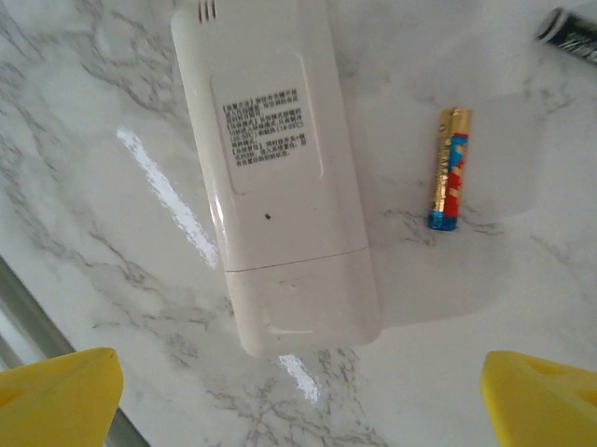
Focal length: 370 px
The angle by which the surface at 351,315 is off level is 19 degrees.
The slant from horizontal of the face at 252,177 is 1 degree.
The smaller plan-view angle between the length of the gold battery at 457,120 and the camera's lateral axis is 79 degrees.
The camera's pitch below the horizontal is 81 degrees.
